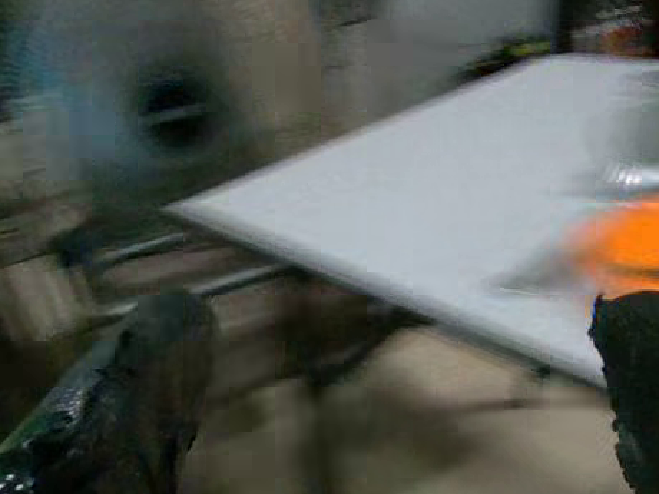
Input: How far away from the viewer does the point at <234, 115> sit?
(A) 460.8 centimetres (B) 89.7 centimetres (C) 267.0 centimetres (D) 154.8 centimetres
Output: (B) 89.7 centimetres
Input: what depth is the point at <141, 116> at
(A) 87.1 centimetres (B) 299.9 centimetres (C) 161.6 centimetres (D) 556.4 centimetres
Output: (A) 87.1 centimetres
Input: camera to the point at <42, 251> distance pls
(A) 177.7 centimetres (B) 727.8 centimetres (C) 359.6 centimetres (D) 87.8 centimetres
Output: (D) 87.8 centimetres
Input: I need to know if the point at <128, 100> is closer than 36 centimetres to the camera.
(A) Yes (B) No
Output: (B) No
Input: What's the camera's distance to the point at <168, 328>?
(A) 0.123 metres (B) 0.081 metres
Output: (B) 0.081 metres
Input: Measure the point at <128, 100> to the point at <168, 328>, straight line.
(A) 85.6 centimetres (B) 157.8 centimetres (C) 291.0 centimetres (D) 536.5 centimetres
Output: (A) 85.6 centimetres
